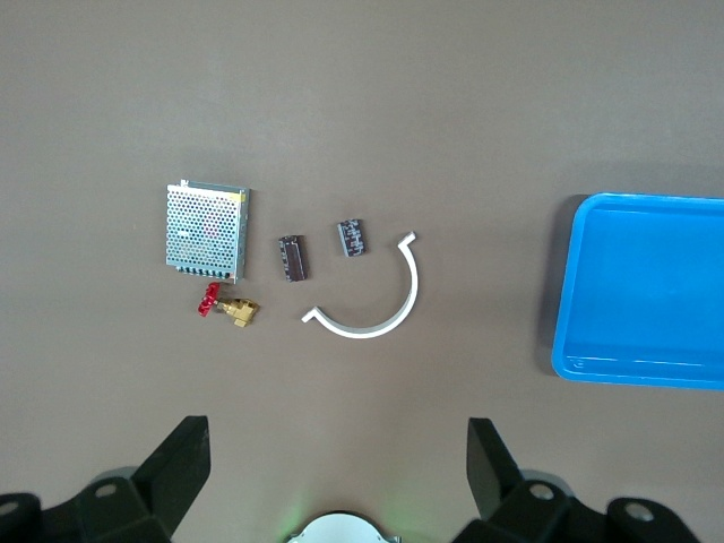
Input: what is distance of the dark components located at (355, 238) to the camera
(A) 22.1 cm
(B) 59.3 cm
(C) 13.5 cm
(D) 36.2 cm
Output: (B)
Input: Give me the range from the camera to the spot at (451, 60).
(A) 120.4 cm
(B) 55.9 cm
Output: (B)
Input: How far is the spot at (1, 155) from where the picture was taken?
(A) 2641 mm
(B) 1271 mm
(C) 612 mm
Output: (C)
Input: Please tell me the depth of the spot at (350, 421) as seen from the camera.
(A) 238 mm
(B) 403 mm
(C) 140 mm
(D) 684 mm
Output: (D)
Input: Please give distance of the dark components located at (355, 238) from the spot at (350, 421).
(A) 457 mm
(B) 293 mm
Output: (B)
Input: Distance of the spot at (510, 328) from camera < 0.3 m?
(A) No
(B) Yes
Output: (A)
